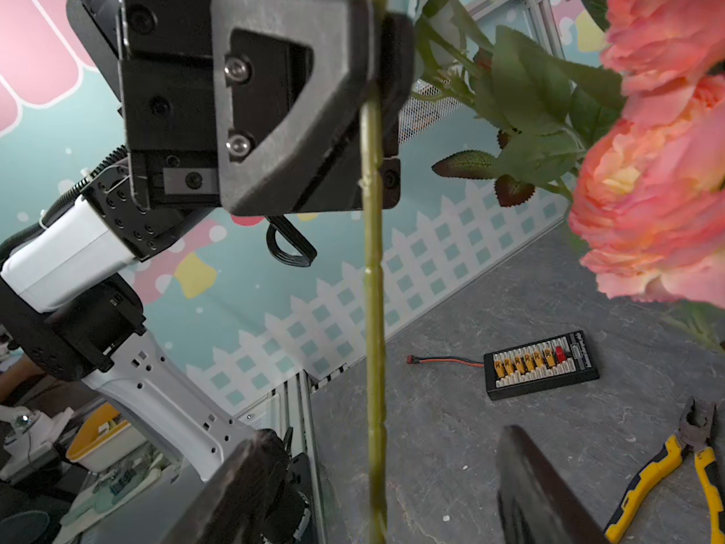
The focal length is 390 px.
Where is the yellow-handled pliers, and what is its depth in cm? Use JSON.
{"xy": [693, 435], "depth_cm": 39.0}
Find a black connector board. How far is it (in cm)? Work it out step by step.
Position in the image: (552, 362)
Endpoints: (485, 376), (590, 354)
Size in the image = sqrt((590 - 485)**2 + (376 - 354)**2) = 107 px
True size ~ 14.1 cm
Distance = focal length * true size / size in the image = 390 * 14.1 / 107 = 51.4 cm
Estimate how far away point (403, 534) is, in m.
0.47
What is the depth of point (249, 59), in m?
0.12
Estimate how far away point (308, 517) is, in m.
0.55
